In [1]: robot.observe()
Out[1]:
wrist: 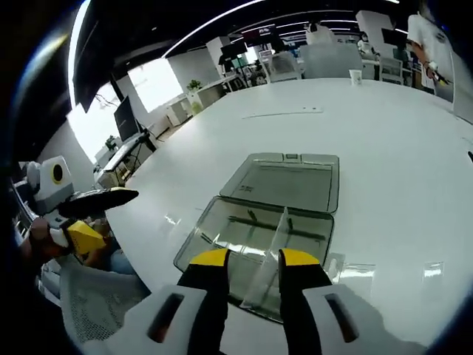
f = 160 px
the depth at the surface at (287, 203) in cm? The depth is 21.3 cm.
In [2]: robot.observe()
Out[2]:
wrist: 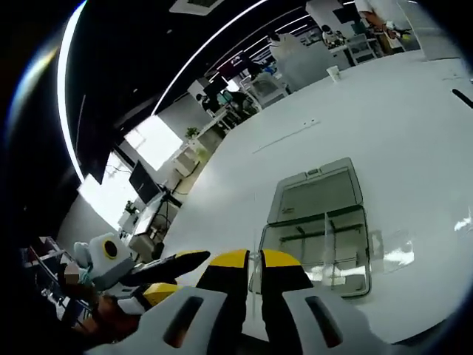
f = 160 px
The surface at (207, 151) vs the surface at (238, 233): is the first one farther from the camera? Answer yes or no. Yes.
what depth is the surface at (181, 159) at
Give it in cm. It's about 446.4 cm away.
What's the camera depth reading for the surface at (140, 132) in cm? 411.4 cm.
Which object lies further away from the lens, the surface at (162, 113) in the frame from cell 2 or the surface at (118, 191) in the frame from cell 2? The surface at (162, 113) in the frame from cell 2 is the farther one.
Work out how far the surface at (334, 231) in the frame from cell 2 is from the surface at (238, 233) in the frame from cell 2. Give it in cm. Estimated: 22.3 cm.
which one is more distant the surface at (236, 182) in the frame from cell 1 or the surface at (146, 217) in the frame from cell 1 Probably the surface at (146, 217) in the frame from cell 1.
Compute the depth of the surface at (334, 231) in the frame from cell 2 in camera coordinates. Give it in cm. Its depth is about 21.0 cm.
